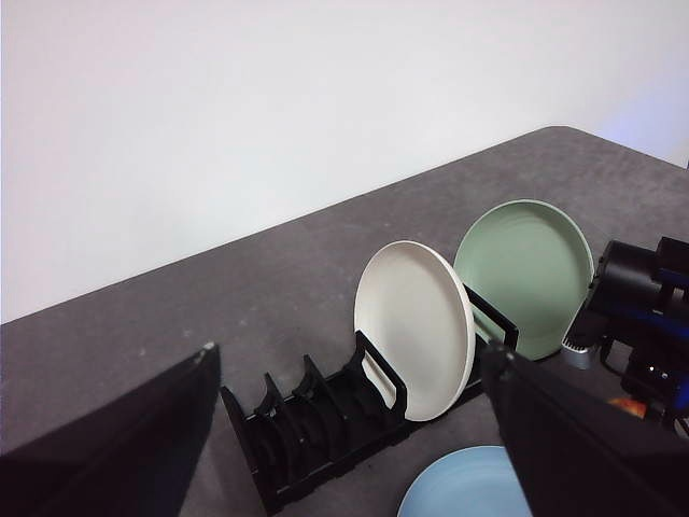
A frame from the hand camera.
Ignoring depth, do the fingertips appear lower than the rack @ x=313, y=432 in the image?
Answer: no
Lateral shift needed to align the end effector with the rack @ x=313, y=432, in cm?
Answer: left by 4.3 centimetres
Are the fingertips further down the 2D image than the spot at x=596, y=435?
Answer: no
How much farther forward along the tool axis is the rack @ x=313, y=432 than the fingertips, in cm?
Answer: 33.0 centimetres
